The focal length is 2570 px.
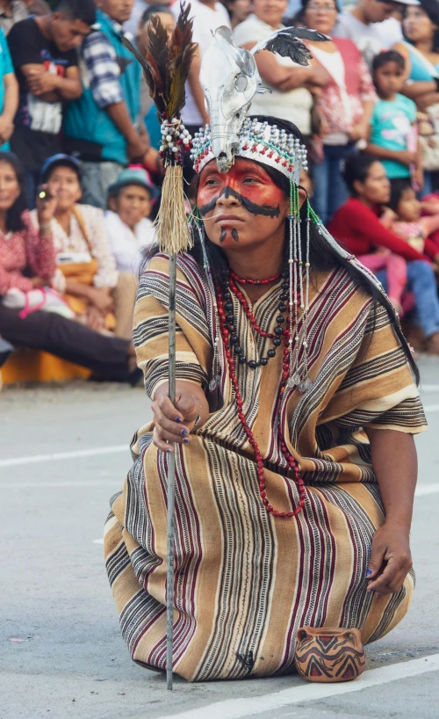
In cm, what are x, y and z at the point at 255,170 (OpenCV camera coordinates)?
(9, -48, 660)

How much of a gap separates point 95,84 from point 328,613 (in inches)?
399

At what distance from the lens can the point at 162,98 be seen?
593 cm

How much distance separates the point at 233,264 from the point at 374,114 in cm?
1326

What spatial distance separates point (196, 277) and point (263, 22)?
10.2 m

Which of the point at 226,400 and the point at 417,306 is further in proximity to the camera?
the point at 417,306

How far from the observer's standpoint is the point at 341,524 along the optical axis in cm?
631

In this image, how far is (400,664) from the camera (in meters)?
6.36

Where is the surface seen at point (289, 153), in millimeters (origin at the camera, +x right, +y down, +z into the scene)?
(181, -532, 6645)

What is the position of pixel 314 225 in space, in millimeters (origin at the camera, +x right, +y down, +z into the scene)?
(253, -355, 6820)

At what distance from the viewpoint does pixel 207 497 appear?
6.11 meters

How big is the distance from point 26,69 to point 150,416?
7.54 feet

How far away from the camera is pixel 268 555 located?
20.4ft

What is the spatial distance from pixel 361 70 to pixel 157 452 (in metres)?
13.0

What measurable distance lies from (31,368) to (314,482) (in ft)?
33.3

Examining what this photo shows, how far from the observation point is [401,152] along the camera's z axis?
20.3 m

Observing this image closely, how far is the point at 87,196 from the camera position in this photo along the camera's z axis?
16.7m

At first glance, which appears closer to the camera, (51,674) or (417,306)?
(51,674)

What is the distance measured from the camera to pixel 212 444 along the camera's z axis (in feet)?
20.1

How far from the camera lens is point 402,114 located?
20281 millimetres

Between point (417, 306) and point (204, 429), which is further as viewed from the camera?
point (417, 306)
